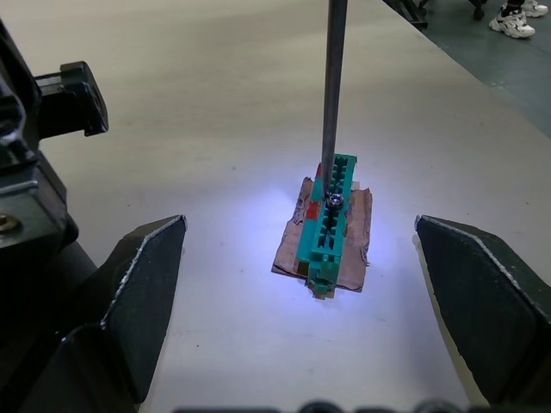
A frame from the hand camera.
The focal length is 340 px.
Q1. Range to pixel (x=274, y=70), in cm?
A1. ~19.2 cm

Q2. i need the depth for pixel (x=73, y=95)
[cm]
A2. ~6.6 cm

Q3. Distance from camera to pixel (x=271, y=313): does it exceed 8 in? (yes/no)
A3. no

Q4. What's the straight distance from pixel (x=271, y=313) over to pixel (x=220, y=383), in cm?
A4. ~2.2 cm

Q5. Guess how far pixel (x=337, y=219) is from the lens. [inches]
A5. ~3.9 in

